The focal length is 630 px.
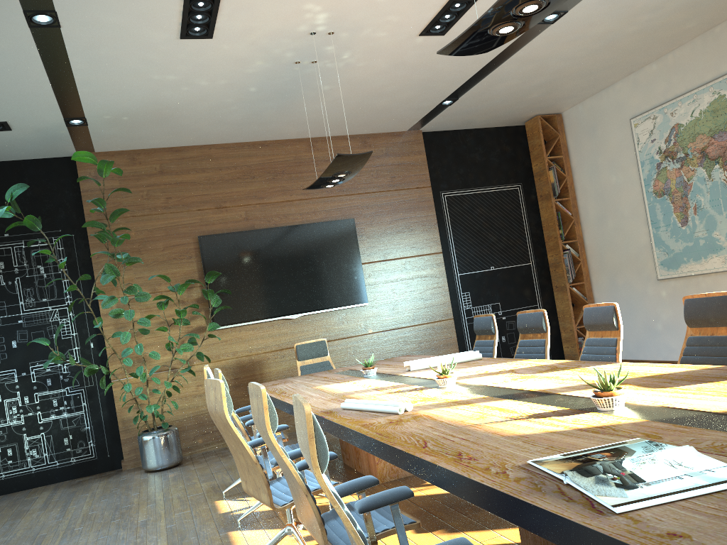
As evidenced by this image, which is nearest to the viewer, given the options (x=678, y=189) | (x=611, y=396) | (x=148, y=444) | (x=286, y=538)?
(x=611, y=396)

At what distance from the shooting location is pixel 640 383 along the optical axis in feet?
9.91

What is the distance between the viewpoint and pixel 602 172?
8548mm

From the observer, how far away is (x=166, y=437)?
6.84 m

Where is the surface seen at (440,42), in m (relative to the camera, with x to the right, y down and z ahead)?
(0.72, -2.42, 5.87)

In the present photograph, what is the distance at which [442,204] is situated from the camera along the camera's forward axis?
893 cm

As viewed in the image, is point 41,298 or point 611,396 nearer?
point 611,396

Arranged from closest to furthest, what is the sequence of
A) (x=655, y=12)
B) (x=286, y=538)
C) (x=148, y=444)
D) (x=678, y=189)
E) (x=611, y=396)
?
1. (x=611, y=396)
2. (x=286, y=538)
3. (x=655, y=12)
4. (x=148, y=444)
5. (x=678, y=189)

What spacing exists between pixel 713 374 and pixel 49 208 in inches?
275

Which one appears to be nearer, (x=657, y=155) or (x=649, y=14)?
(x=649, y=14)

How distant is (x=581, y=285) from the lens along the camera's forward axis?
9105mm

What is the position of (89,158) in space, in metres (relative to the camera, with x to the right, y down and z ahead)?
(-2.73, -1.42, 6.25)

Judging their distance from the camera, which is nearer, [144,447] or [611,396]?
[611,396]

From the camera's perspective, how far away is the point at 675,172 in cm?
740

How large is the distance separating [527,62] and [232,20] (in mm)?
3453

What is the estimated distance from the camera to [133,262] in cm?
636

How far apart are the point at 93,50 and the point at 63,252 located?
3078 millimetres

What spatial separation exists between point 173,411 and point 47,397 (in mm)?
1395

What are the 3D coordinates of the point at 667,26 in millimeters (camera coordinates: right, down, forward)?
(3110, -2812, 6430)

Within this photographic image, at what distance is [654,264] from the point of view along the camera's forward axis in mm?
7892

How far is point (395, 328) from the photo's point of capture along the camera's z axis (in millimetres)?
8465

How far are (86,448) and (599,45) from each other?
284 inches

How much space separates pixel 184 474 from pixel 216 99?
384 cm
